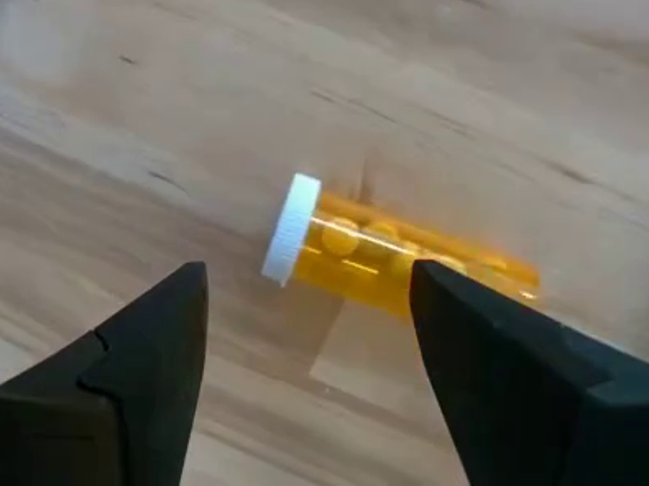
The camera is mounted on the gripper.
Prompt: how far do I still have to push forward to be even with the orange medicine bottle
Measure in centimetres.
Response: Approximately 3 cm

Prompt: left or right to line up w/ the orange medicine bottle?
Response: Right

Prompt: If the gripper moves 3 cm in the direction it points, is it still short of the white cap, or not? Yes or no?
Response: No

